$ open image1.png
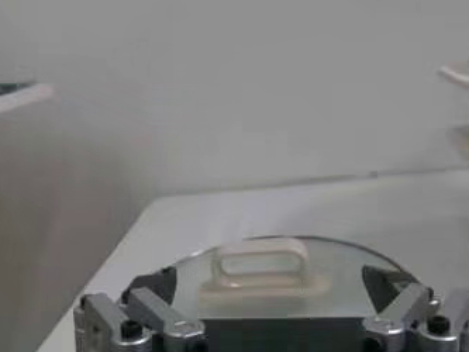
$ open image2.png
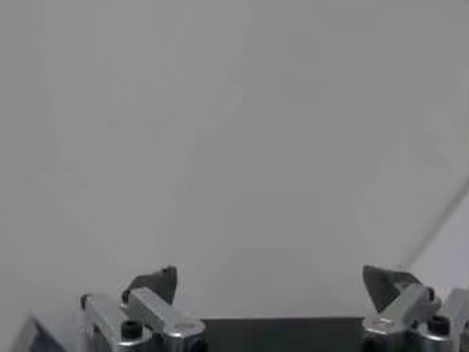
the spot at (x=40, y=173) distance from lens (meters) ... 0.789
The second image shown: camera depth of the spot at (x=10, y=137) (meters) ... 0.785
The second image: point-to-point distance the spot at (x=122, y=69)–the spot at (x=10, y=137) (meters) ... 0.235
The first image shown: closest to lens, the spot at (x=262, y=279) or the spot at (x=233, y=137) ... spot at (x=262, y=279)
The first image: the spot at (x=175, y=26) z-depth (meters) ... 0.691
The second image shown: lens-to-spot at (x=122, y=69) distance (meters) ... 0.719
